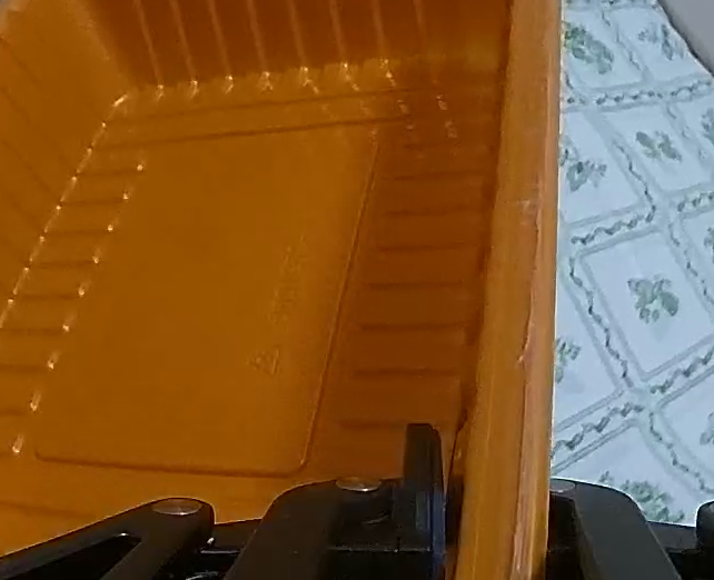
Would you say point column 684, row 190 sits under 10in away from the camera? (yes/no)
no
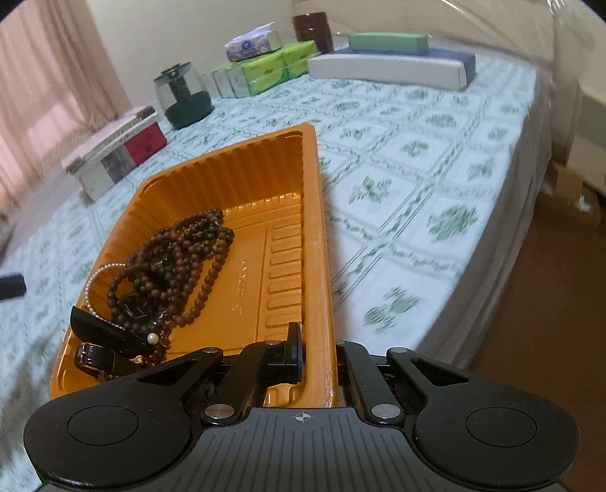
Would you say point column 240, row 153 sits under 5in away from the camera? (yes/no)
no
